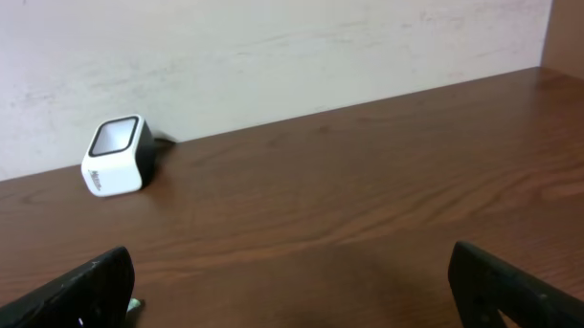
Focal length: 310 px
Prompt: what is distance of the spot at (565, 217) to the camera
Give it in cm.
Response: It's about 29.2 cm away.

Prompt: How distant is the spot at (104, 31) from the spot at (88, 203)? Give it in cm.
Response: Straight line: 28.1 cm.

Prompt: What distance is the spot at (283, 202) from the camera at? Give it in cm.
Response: Maybe 39.1 cm.

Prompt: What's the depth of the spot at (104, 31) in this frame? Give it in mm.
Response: That's 498 mm.

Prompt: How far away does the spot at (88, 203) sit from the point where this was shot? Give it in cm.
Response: Looks like 47.7 cm.

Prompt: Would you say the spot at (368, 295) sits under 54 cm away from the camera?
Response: Yep

